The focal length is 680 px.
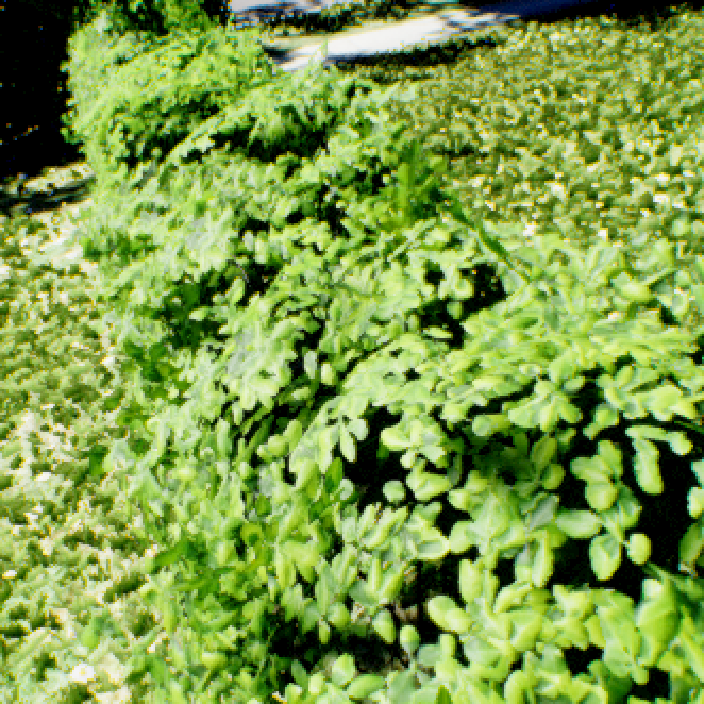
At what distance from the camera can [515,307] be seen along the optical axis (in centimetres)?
146

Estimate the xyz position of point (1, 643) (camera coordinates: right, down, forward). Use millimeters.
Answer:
(-1315, 1092, 2292)

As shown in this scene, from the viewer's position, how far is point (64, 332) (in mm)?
4318

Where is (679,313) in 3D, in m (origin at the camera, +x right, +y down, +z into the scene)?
(0.57, -0.05, 1.30)

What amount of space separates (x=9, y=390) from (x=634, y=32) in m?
9.31

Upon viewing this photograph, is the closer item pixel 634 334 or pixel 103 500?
pixel 634 334

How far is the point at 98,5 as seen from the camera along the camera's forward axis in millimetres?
6624

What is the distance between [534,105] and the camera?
25.3ft

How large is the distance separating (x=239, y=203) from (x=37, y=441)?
1869 mm

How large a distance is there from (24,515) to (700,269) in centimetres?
278

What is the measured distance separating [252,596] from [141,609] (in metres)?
1.44

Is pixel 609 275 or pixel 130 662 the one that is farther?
pixel 609 275

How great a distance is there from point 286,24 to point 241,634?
1321cm

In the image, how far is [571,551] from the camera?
114 centimetres

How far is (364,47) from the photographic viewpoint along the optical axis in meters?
11.3

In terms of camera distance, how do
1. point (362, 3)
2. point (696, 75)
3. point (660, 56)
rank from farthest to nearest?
1. point (362, 3)
2. point (660, 56)
3. point (696, 75)

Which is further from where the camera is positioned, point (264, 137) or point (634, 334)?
point (264, 137)

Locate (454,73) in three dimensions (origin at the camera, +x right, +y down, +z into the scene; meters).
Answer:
(1.24, -3.51, 9.60)

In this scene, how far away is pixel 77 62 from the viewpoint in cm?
574

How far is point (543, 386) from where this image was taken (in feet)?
3.55

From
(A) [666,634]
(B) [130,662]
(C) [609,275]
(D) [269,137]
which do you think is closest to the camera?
(A) [666,634]

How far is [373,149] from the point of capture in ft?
7.99

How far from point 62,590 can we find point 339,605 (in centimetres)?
199
